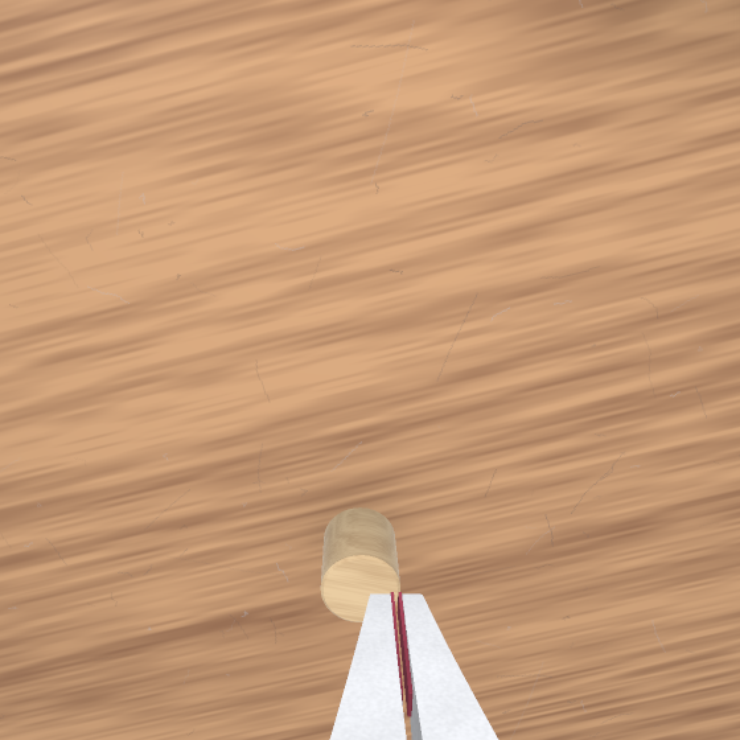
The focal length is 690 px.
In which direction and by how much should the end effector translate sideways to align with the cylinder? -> 0.7 cm to the left
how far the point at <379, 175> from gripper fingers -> 10.9 cm
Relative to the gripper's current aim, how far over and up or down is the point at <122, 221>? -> 7.0 cm to the left, then 6.6 cm up
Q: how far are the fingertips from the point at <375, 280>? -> 9.2 cm
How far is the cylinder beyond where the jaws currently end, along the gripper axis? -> 5.2 cm
